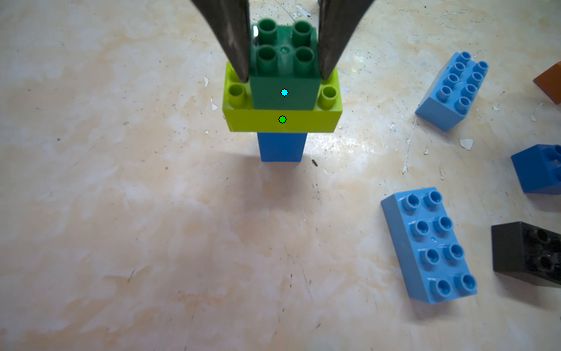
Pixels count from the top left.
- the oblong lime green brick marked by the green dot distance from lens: 4 inches.
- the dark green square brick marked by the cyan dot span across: 1 inch.
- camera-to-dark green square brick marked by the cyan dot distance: 3 inches.
